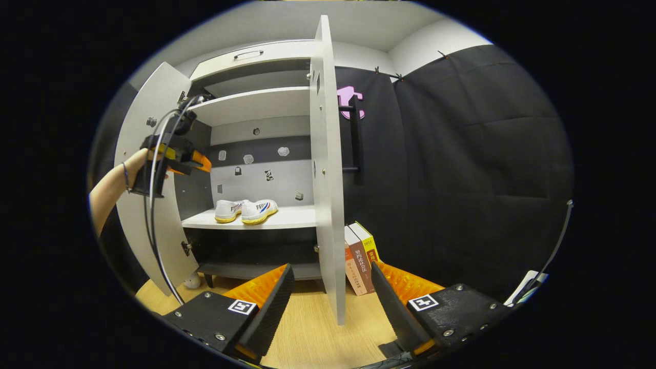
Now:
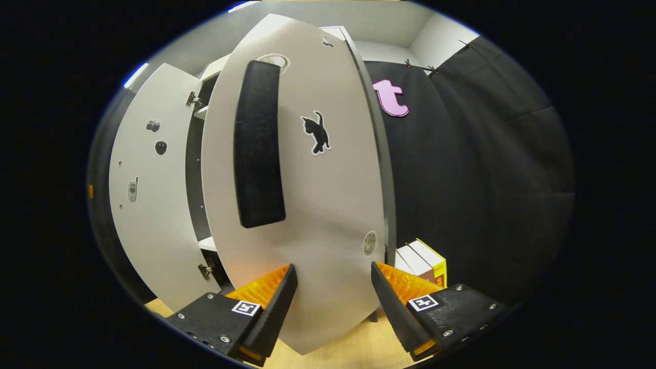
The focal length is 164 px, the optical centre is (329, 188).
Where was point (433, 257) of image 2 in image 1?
[364, 234]
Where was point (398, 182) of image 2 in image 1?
[346, 177]
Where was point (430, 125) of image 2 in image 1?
[382, 129]
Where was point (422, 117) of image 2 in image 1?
[375, 122]
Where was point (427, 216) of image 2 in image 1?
[371, 206]
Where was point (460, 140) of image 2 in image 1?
[409, 143]
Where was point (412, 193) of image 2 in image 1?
[358, 186]
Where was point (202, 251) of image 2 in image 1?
[184, 229]
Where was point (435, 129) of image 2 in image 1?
[387, 133]
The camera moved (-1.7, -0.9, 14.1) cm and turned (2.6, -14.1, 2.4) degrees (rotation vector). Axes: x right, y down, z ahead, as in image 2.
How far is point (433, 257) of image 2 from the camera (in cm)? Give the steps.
Match in image 1: (364, 234)
Lens distortion: too large to triangulate
Depth by eye ≈ 30.2 cm
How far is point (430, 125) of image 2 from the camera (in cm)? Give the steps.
Match in image 1: (382, 129)
Lens distortion: too large to triangulate
Depth by eye ≈ 75.0 cm
